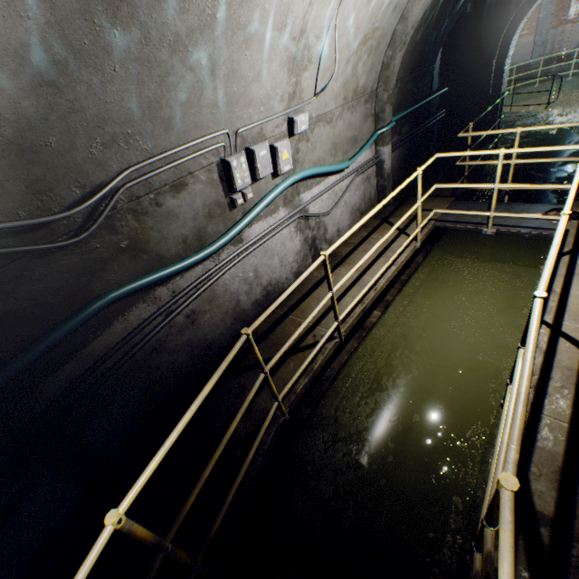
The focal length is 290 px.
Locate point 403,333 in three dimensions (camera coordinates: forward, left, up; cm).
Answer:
(481, -189, -73)

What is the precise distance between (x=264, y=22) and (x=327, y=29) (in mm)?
1172

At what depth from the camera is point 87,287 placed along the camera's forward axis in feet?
8.26

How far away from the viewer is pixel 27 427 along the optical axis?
2221 mm

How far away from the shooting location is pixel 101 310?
257cm

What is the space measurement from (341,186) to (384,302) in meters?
2.26

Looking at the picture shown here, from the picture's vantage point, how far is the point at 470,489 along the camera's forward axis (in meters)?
2.97

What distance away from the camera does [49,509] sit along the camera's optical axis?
7.93ft

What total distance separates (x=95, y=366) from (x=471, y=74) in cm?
1263

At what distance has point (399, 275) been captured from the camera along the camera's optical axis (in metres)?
5.43

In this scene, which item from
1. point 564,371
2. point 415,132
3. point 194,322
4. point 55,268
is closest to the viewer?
point 55,268

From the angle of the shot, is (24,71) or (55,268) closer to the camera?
(24,71)

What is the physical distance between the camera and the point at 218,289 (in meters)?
3.83

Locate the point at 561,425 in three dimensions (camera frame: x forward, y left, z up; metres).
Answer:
(2.38, -2.23, -1.12)

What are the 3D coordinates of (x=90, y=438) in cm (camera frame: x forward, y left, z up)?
(270, 185, -139)

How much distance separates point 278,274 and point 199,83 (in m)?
2.69

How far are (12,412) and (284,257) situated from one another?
3.53 metres

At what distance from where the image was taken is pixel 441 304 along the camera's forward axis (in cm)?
511

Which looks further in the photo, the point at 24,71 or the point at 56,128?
the point at 56,128

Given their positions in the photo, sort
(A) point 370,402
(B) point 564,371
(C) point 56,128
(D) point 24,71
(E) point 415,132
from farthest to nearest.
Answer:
(E) point 415,132, (A) point 370,402, (B) point 564,371, (C) point 56,128, (D) point 24,71

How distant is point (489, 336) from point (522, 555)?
3.09 meters

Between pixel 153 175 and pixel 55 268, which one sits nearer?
pixel 55 268

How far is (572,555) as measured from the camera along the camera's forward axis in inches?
71.4
